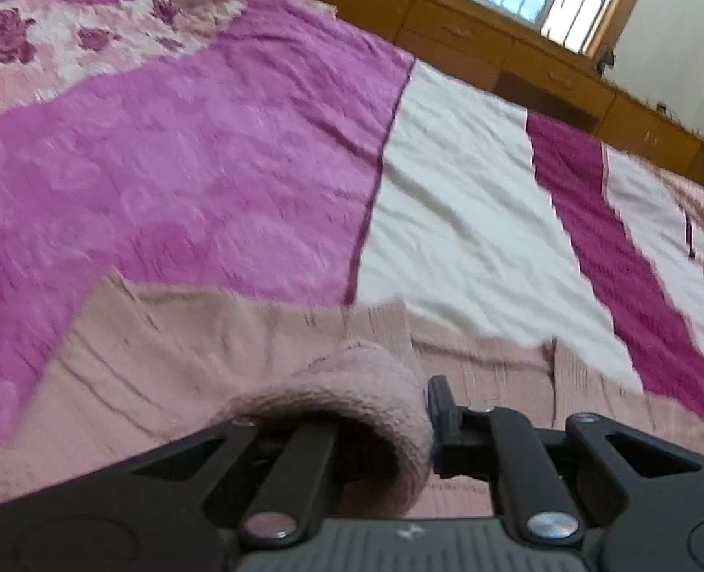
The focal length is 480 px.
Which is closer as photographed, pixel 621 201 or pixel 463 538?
pixel 463 538

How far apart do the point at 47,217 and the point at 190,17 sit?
88.8cm

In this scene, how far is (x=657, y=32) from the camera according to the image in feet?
7.309

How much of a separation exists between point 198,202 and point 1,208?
179 mm

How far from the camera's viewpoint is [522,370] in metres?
0.362

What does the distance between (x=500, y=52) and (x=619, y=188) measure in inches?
60.23

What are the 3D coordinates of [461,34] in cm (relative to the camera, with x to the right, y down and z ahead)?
(50.1, -122.1, 206.6)

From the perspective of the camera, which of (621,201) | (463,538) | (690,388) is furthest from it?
(621,201)

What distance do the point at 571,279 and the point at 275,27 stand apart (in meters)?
0.793

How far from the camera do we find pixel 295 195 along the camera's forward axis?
48.8 cm

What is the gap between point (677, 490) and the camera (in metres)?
0.057

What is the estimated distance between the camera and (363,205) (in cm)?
52.3

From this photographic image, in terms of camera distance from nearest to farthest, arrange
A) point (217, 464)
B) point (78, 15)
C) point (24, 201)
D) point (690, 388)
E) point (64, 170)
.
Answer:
point (217, 464)
point (24, 201)
point (64, 170)
point (690, 388)
point (78, 15)

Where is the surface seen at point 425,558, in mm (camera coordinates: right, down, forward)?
(8, 35, 54)

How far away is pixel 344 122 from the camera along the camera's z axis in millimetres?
704

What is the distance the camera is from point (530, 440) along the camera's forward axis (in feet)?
0.278

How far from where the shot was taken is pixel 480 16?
81.65 inches

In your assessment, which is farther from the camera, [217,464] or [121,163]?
[121,163]

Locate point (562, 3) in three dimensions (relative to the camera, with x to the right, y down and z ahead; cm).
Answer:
(126.7, -177.5, 243.0)

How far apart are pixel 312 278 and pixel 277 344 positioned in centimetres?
9.0

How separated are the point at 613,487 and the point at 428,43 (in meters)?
2.383

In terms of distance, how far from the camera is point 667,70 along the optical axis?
7.643ft
